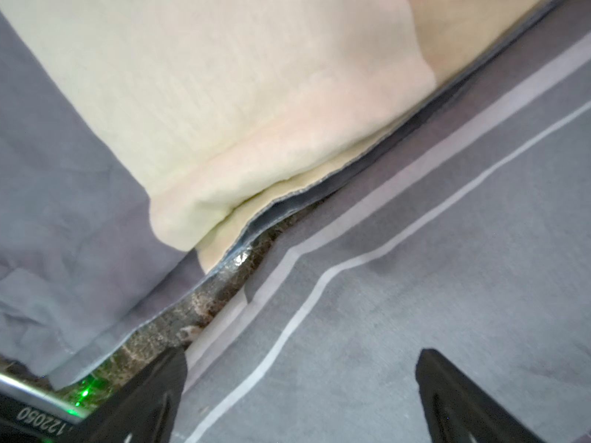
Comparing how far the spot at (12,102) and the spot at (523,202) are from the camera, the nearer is the spot at (12,102).
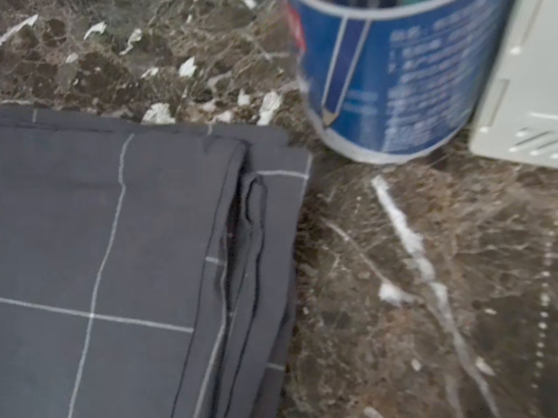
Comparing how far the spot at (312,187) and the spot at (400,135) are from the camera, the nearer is the spot at (400,135).
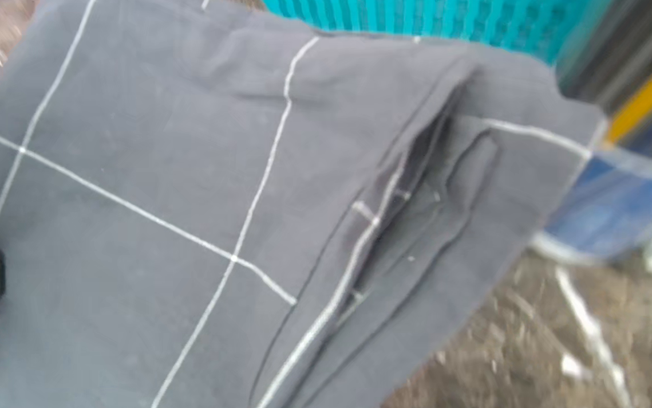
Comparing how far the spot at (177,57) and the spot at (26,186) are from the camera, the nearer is the spot at (26,186).
